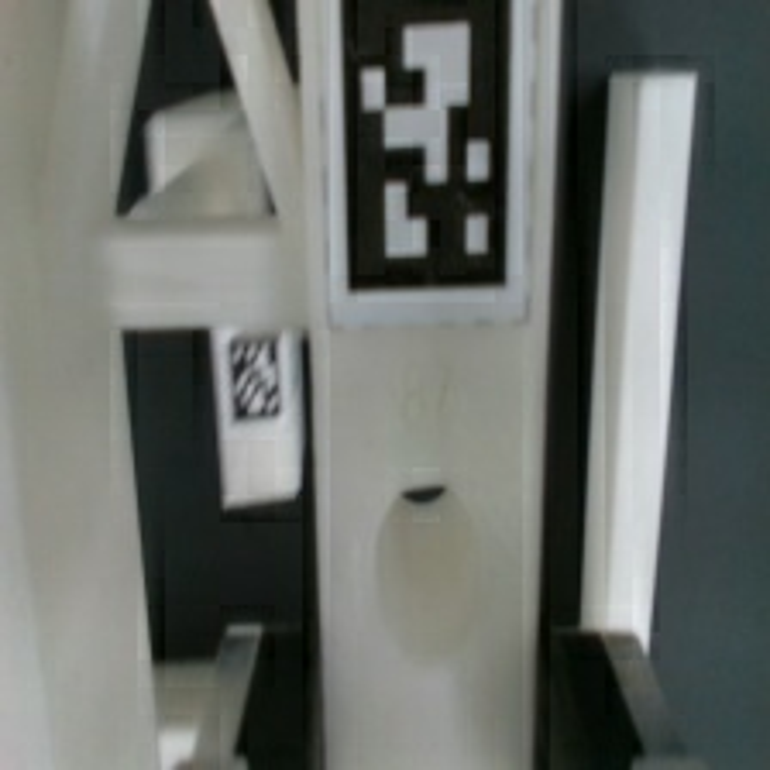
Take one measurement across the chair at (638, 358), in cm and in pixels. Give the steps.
True size ≈ 3.0 cm
Edge pixels: (597, 355), (672, 361)
Size in pixels = √((672 - 597)² + (361 - 355)²) = 75 px
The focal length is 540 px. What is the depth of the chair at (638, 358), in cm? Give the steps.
Distance = focal length × true size / size in pixels = 540 × 3.0 / 75 = 21.6 cm
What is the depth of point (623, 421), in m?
0.227
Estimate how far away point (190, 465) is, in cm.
25.9
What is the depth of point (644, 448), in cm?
23.0
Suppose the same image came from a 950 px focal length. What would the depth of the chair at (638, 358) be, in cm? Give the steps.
Distance = focal length × true size / size in pixels = 950 × 3.0 / 75 = 38.0 cm
